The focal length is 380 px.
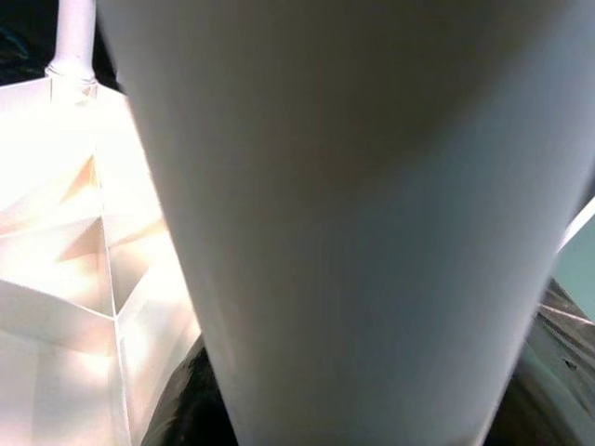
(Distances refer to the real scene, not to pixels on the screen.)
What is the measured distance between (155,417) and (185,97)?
0.165 ft

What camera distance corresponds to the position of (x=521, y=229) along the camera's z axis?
0.054 metres

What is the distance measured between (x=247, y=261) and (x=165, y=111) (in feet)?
0.076

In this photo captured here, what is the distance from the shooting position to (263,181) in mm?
48

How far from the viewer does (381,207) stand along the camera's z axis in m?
0.048

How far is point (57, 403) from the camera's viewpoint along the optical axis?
18.0 centimetres

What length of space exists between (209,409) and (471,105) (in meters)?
0.061

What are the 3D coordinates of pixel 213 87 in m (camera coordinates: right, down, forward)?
(-0.010, -0.016, 0.045)

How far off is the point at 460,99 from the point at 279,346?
0.144ft

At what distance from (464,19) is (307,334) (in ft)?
0.152

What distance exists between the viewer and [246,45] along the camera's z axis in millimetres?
41

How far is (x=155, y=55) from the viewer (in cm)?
4.6

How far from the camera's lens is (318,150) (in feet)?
0.148

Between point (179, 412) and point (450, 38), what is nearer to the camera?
point (450, 38)

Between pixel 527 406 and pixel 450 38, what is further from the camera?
pixel 527 406

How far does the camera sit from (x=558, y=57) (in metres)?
0.043

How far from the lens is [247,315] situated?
60 mm

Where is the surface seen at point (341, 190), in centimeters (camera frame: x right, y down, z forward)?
(0.5, -0.3, 4.7)

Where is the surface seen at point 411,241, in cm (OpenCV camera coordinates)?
(1.5, 0.3, 5.1)
